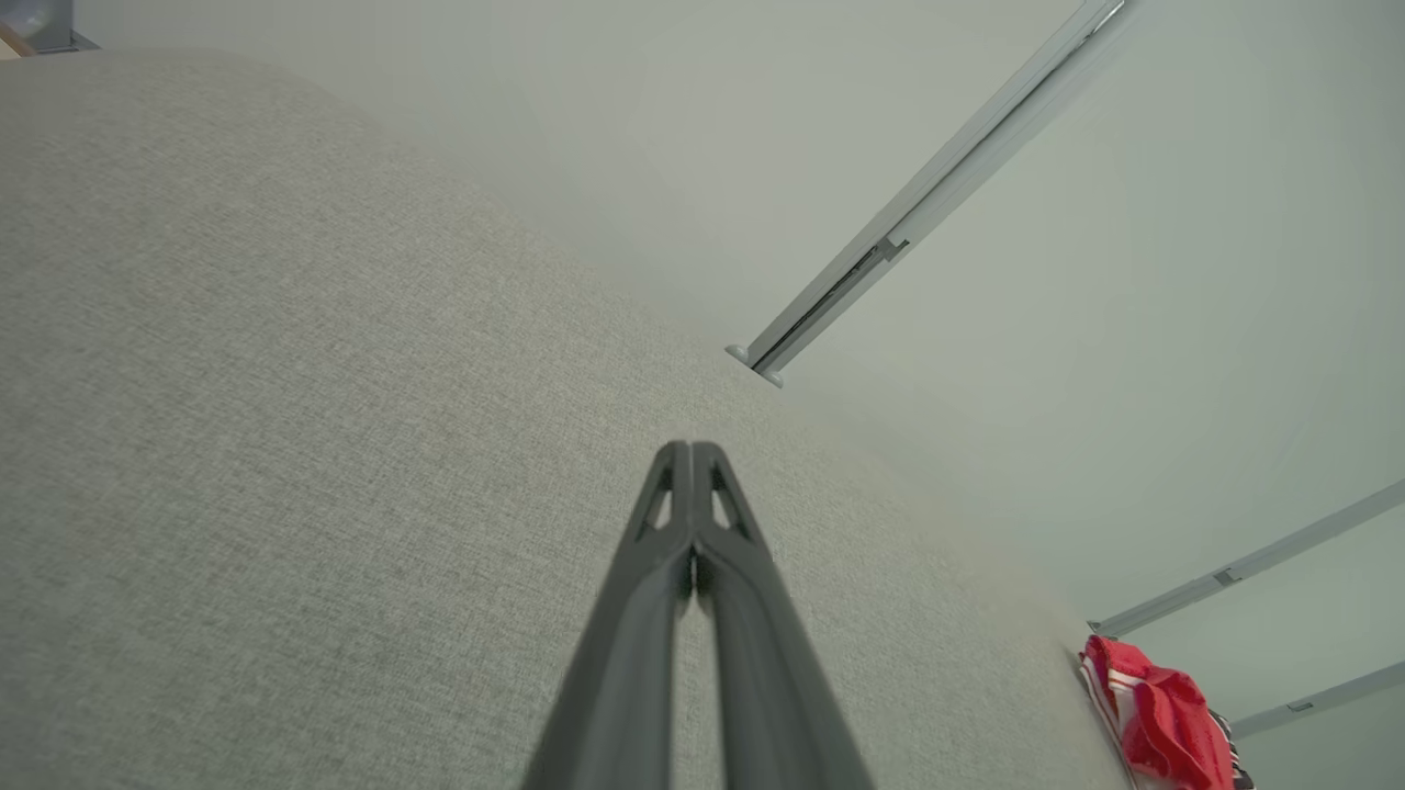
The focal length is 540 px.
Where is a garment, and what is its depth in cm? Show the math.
Pixel: (1159, 713)
Edges: (1112, 737), (1202, 693)
Span in the image = √((1202 − 1112)² + (737 − 693)²) = 100 px
Real span ≈ 8.9 cm
Distance = focal length × real span ÷ span in the image = 540 × 8.9 ÷ 100 = 48.1 cm
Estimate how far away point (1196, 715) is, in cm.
44.8
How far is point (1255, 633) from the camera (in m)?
1.131
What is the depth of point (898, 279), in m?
0.752
